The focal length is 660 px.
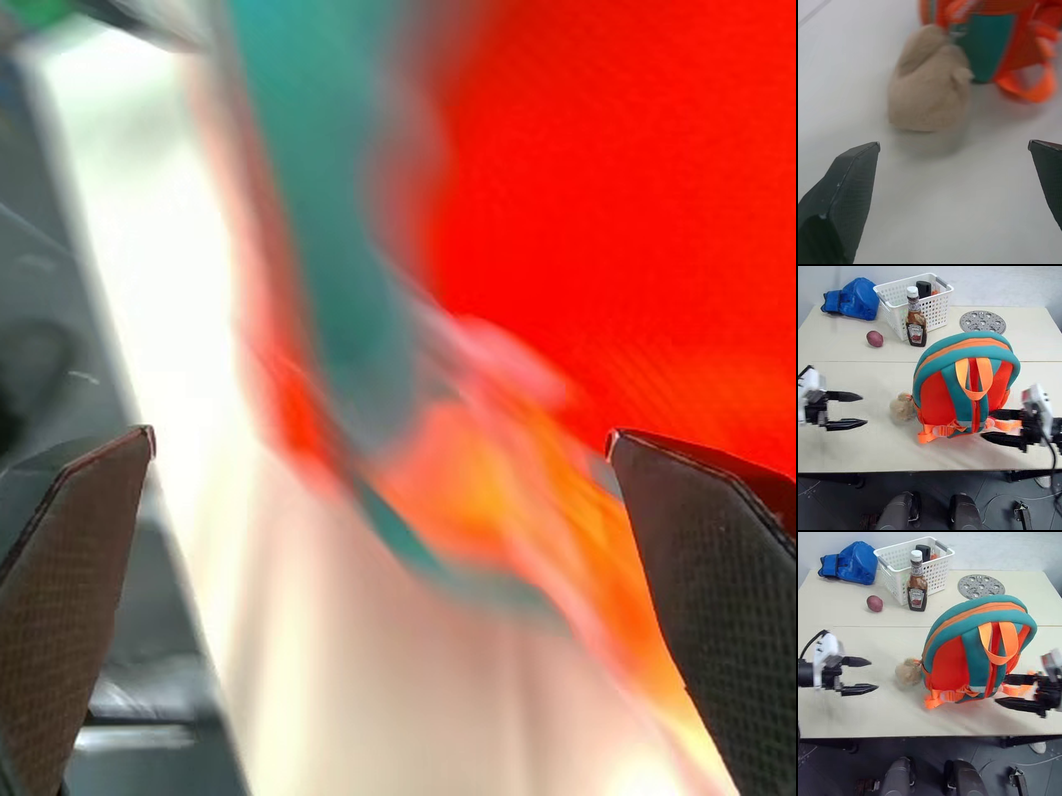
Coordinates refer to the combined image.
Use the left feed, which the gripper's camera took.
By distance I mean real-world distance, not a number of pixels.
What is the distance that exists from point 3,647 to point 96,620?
2.1 centimetres

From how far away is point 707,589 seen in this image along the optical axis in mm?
79

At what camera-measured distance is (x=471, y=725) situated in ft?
0.626

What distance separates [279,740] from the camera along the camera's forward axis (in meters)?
0.207

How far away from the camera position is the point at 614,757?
0.576 feet

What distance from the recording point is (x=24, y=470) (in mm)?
73

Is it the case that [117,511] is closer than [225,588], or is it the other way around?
[117,511]

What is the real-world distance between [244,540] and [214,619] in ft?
0.101

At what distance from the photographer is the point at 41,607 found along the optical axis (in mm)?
63

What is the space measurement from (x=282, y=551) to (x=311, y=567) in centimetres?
1.5

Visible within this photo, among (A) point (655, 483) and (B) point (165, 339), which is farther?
(B) point (165, 339)

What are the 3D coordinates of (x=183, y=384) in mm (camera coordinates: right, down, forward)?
(-101, -7, 301)

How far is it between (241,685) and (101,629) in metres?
0.158

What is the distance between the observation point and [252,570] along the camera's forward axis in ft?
0.787

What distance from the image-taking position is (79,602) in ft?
0.236

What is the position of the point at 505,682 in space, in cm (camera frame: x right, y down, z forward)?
(3.1, 8.3, 19.2)
